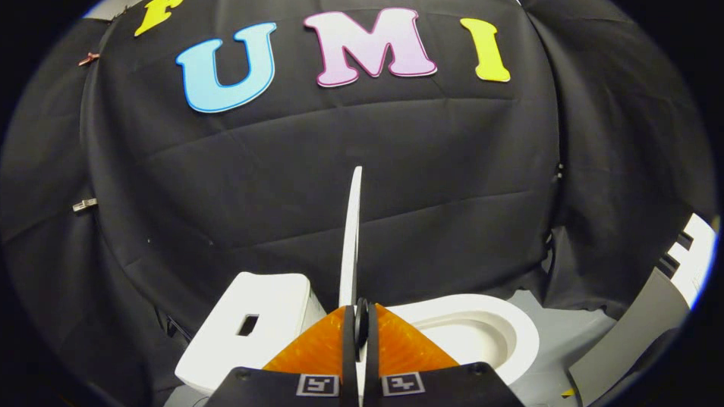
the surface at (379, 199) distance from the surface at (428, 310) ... 38.3 cm.
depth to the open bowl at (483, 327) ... 51.0 cm.
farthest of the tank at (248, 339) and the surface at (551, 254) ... The surface at (551, 254).
